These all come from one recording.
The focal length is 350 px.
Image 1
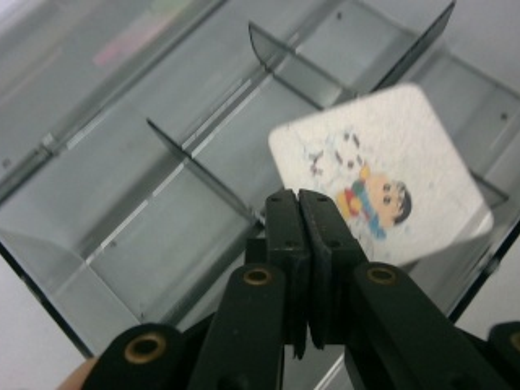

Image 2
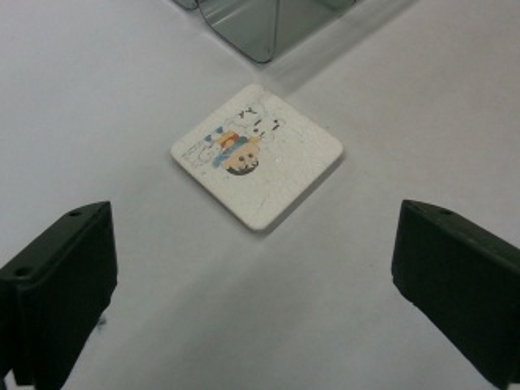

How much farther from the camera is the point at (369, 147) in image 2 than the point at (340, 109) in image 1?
0.042 m
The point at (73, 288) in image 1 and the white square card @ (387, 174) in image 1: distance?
0.133 m
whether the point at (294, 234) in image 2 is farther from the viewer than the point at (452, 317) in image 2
yes
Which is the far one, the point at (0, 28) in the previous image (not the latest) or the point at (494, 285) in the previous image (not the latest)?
the point at (0, 28) in the previous image (not the latest)
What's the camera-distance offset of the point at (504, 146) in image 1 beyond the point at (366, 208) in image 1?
0.036 m
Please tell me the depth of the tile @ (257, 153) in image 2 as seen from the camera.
0.158 m
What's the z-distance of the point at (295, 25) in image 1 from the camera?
0.181 m
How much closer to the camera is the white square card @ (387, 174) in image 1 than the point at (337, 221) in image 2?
0.034 m
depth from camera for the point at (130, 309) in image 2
0.131 m
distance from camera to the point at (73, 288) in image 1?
0.149 m
